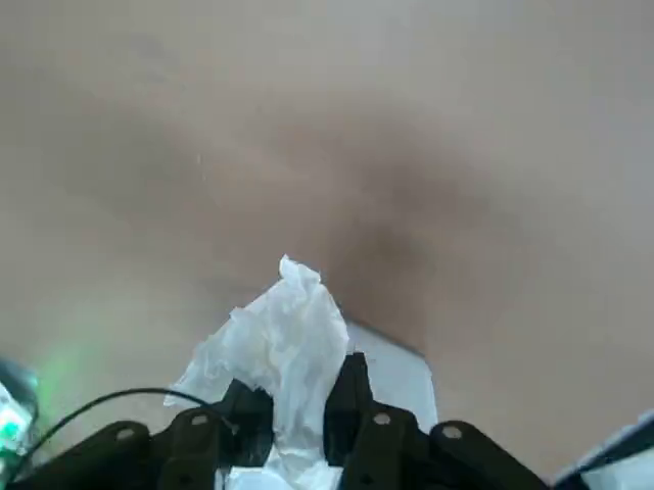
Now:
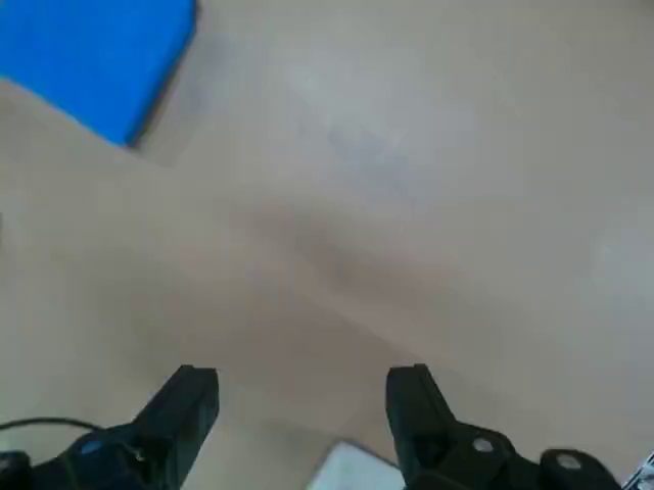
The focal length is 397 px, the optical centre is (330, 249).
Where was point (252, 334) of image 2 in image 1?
[157, 148]
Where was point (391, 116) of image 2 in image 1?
out of view
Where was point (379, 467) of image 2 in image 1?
[355, 337]
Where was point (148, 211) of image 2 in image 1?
out of view
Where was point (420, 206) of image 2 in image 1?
out of view
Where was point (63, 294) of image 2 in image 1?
out of view
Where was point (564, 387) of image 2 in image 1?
out of view
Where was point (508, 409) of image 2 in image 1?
[555, 257]
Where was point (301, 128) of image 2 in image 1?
out of view
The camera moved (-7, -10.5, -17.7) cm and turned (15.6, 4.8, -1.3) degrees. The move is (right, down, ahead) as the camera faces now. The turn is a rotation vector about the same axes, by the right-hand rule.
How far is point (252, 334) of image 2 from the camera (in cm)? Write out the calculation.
Same point in image 1: (157, 148)
Lens distortion: small
Corrected for the turn = (157, 148) rotated by (-15.6, -4.8, 1.3) degrees = (123, 252)
Parallax in x = 123 − 252 = -129 px
Pixels from centre = 123 − 330 = -207 px
Depth = (focal length × move right − pixels from centre × move ahead) ÷ parallax = (397 × (-7) − (-207) × (-17.7)) ÷ (-129) = (-2779 − 3663.9) ÷ (-129) = -6442.9 ÷ (-129) = 49.9 cm
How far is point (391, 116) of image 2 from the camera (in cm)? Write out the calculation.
Same point in image 1: out of view, so can't triangulate
Depth by eye ≈ 43.8 cm
